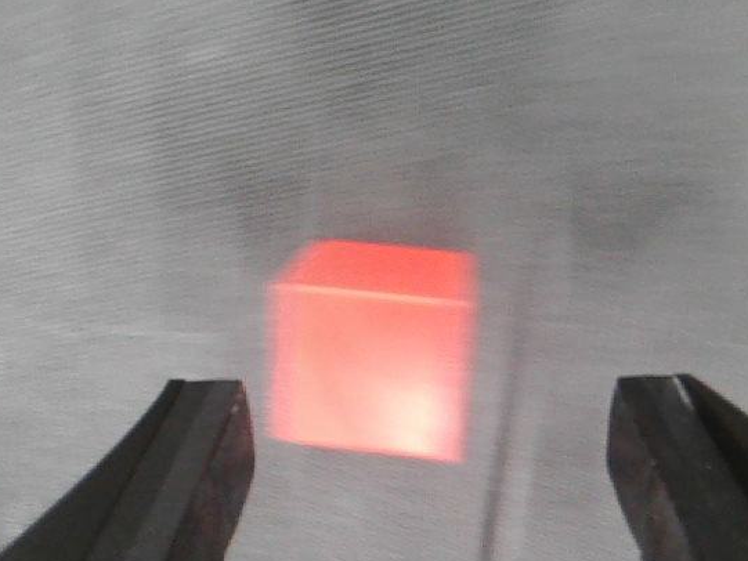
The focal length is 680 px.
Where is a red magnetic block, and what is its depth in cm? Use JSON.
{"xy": [372, 322], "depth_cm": 13.0}
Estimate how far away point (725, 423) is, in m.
0.093
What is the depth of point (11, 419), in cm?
18.1
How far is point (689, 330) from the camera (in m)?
0.162
